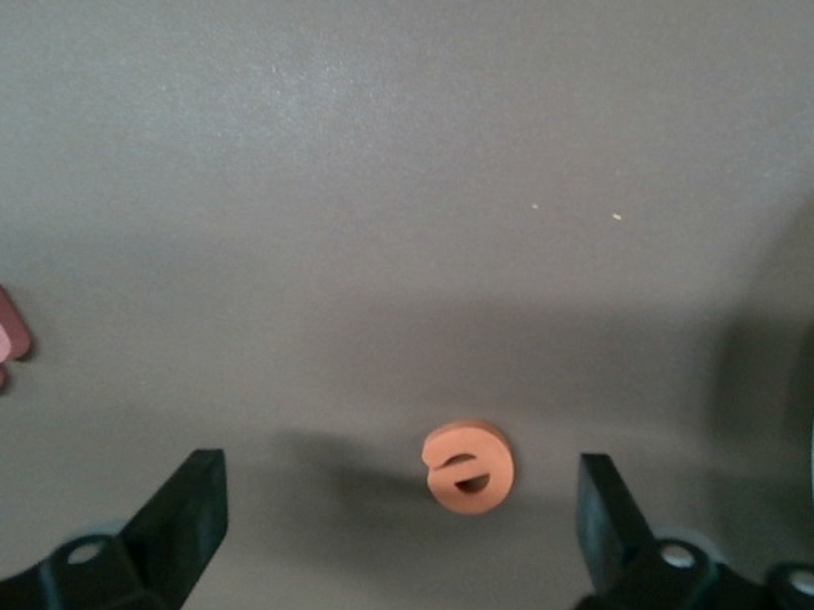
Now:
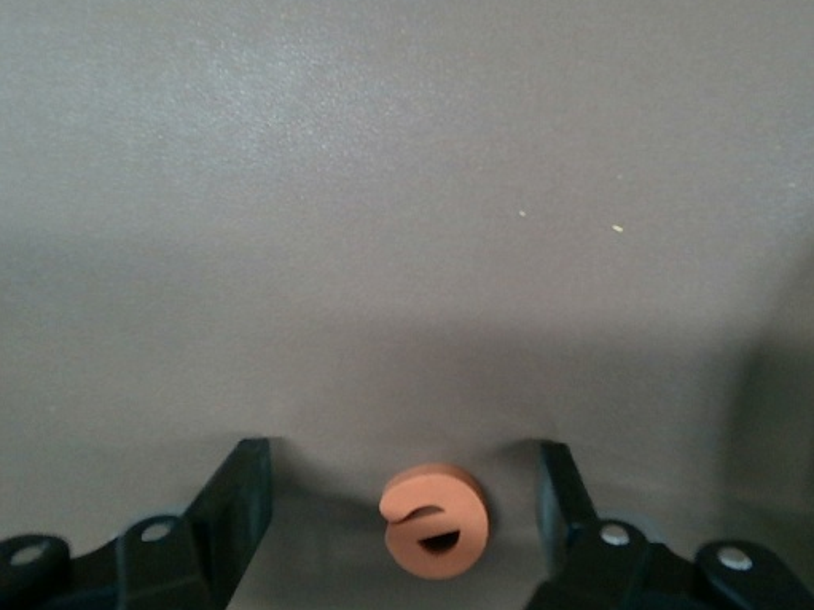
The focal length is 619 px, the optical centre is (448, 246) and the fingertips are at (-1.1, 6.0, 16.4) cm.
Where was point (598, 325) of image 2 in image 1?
[602, 300]
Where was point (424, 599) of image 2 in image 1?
[461, 531]
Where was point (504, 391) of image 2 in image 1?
[523, 357]
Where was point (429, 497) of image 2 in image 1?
[463, 446]
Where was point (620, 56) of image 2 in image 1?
[616, 66]
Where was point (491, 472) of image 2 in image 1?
[515, 425]
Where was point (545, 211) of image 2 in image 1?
[554, 203]
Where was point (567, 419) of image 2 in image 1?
[577, 381]
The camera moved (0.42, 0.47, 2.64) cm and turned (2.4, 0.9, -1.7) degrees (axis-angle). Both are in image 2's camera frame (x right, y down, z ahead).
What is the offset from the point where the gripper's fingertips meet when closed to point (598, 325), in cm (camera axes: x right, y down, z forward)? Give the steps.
Match in image 1: (602, 300)
Lens distortion: small
Corrected for the turn = (602, 300) rotated by (-2.4, -0.9, 1.7) degrees = (590, 330)
Shift in x = 590 − 598 = -8 px, too small to triangulate
Estimated depth ≈ 15.1 cm
Right of the camera = (x − centre x) × depth / focal length = (598 − 448) × 15.1 / 619 = 3.7 cm
Down from the camera = (y − centre y) × depth / focal length = (325 − 246) × 15.1 / 619 = 1.9 cm
From the fingertips = (right, down, depth) − fingertips = (3.7, 1.9, 15.1) − (-1.1, 6.0, 16.4) = (4.8, -4.1, -1.3) cm
If I closed now, would that point be between the fingertips? no
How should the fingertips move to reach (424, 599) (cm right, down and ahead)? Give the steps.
Match in image 1: (461, 531)
Lens distortion: small
Corrected for the turn = (461, 531) rotated by (-2.4, -0.9, 1.7) degrees = (442, 563)
Shift in y = 563 − 599 = -36 px
Pixels from centre = 563 − 246 = 317 px
Depth = (focal length × move down − pixels from centre × move ahead) / shift = (619 × 0.47 − 317 × 2.64) / (-36) = (290.93 − 836.88) / (-36) = -545.95 / (-36) = 15.2 cm
Right of the camera = (x − centre x) × depth / focal length = (424 − 448) × 15.2 / 619 = -0.6 cm
Down from the camera = (y − centre y) × depth / focal length = (599 − 246) × 15.2 / 619 = 8.7 cm
From the fingertips = (right, down, depth) − fingertips = (-0.6, 8.7, 15.2) − (-1.1, 6.0, 16.4) = (0.5, 2.7, -1.2) cm
If I closed now, would that point be between the fingertips? no
